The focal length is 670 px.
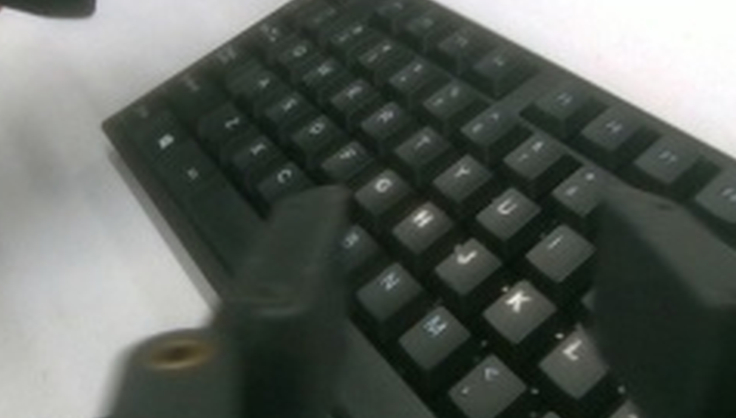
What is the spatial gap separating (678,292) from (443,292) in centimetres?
10.0

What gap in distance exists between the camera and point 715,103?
212 millimetres

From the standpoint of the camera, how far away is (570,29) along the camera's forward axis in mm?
255

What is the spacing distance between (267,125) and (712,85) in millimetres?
152

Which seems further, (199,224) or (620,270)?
(199,224)

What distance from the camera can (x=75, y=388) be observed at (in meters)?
0.21

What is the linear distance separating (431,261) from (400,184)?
0.092 feet

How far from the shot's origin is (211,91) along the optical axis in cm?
25.3

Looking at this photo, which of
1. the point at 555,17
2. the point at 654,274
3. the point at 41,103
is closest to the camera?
the point at 654,274

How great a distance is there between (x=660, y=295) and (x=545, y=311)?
0.08 meters

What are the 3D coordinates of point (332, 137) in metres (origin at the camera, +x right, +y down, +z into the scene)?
(-0.011, -0.023, 0.216)

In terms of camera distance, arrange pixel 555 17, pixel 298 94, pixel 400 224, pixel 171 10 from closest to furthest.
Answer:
pixel 400 224, pixel 298 94, pixel 555 17, pixel 171 10

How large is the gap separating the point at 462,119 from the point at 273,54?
86mm

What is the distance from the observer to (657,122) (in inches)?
7.35

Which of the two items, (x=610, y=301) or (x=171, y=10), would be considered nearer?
(x=610, y=301)

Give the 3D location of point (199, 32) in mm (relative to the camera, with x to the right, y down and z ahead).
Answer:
(-78, -83, 319)

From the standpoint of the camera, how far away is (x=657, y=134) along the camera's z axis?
184 millimetres

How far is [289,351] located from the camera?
2.70 inches

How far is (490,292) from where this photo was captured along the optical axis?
0.17m

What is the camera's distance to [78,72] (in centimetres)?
32.2

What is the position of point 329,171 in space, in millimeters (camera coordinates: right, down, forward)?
(-11, -11, 208)

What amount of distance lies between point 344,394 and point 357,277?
3.3cm

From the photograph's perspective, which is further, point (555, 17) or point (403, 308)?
point (555, 17)
